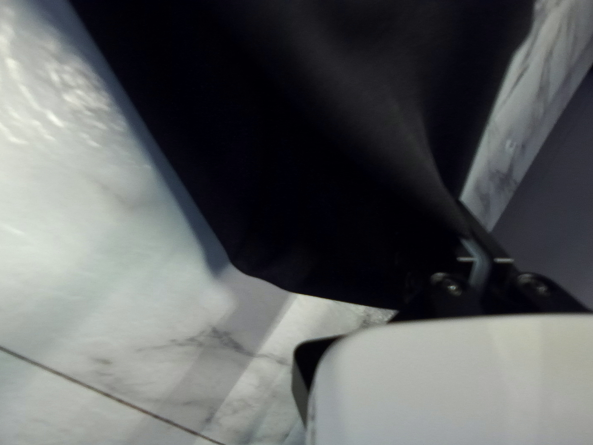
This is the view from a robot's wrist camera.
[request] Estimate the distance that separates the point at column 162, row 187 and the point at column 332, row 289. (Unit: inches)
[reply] 3.3 inches
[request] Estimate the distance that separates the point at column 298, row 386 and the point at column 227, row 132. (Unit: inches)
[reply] 3.4 inches
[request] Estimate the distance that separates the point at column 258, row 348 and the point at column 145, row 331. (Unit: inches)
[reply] 3.0 inches
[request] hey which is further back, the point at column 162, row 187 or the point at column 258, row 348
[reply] the point at column 258, row 348
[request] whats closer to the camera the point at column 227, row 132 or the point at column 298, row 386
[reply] the point at column 298, row 386
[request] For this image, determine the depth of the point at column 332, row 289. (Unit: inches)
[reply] 7.3 inches
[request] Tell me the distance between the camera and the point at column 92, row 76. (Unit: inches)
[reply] 4.5 inches
